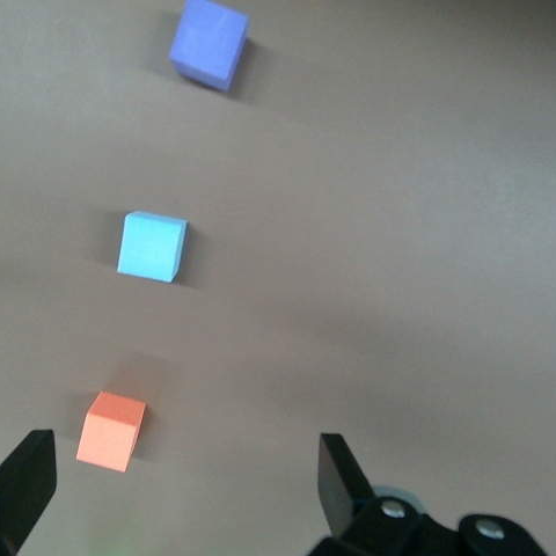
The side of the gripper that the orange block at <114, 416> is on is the left.
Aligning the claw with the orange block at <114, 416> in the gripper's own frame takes 4 inches to the left and 6 inches down.
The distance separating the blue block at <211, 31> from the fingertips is 15 inches.
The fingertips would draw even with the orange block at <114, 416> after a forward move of 14 inches.
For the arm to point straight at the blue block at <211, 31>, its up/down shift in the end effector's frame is 10 inches up.
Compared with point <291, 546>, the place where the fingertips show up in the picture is higher.
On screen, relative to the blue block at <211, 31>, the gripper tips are lower.
